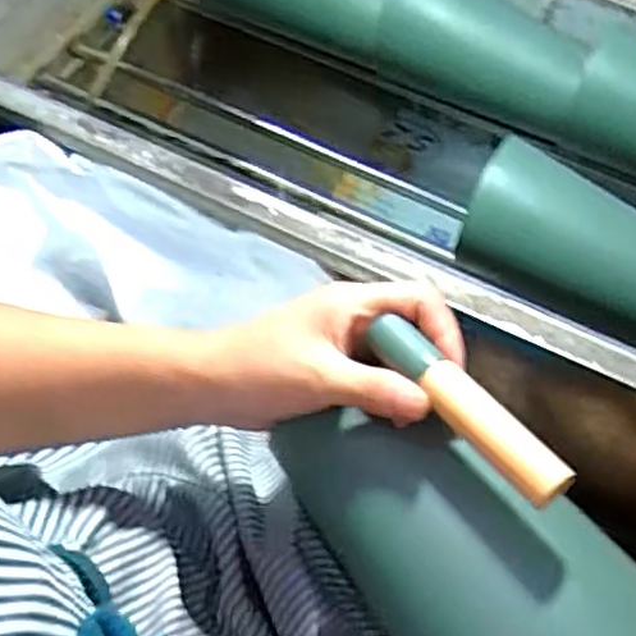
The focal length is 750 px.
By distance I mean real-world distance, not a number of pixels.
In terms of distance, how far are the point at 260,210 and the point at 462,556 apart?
484mm

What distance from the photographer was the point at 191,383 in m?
0.377

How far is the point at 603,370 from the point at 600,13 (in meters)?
0.514

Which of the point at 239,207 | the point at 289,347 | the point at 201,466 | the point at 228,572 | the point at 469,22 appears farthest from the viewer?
the point at 469,22

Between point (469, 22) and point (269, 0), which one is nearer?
point (469, 22)

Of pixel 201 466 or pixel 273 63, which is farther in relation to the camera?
pixel 273 63

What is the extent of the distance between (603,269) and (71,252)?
621 mm

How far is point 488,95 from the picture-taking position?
95.0 cm

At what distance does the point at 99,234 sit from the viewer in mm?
941

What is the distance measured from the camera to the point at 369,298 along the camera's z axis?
1.209 ft

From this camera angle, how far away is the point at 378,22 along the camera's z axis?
0.946m

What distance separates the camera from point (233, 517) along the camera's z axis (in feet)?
1.468

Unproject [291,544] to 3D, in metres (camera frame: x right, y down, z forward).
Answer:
(-0.015, 0.129, 0.420)

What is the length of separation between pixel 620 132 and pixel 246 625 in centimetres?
69.3

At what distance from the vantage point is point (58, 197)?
927 millimetres

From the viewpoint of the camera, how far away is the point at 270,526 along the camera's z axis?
0.435 meters

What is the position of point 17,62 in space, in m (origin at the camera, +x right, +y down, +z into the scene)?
(-0.346, -0.294, 1.037)

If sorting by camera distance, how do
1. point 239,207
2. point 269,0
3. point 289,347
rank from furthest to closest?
point 269,0
point 239,207
point 289,347

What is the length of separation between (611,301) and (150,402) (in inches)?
18.86

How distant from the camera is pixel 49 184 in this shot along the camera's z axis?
0.917m

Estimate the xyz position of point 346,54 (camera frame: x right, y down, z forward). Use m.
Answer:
(0.043, -0.315, 0.982)

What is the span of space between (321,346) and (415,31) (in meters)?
0.677
